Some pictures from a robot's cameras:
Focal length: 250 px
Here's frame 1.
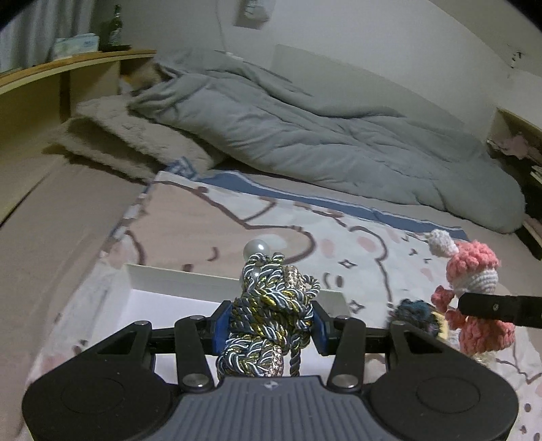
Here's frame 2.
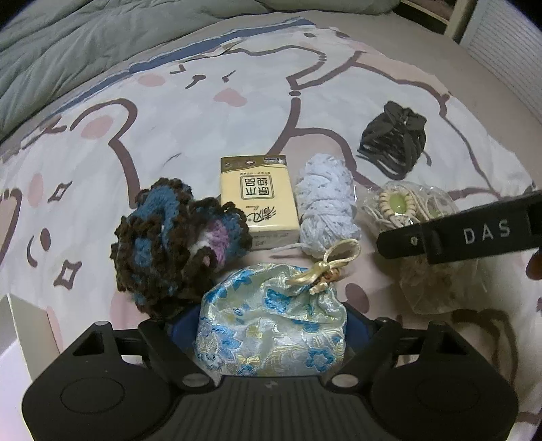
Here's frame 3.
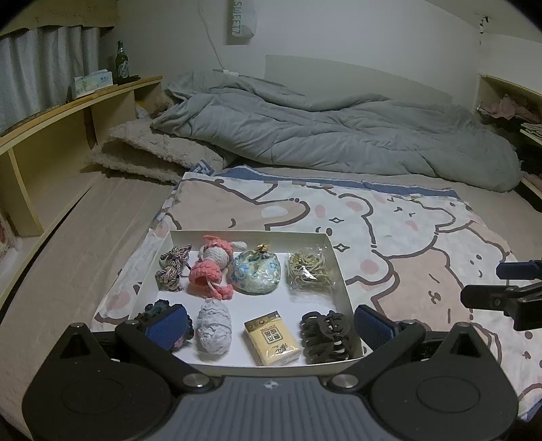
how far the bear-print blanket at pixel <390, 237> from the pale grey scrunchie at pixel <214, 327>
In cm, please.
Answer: It's about 45.1cm.
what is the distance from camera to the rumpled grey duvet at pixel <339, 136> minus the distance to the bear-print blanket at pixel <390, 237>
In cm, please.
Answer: 30.0cm.
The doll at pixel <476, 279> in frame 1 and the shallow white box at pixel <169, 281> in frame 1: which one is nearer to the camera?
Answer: The doll is the nearer one.
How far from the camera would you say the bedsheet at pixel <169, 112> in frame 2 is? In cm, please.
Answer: Estimated at 24.0cm.
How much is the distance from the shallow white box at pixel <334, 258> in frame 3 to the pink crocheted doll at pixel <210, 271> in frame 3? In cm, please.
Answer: It's about 21.3cm.
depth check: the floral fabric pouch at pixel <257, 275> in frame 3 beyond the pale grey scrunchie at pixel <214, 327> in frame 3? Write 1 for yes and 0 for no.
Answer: 1
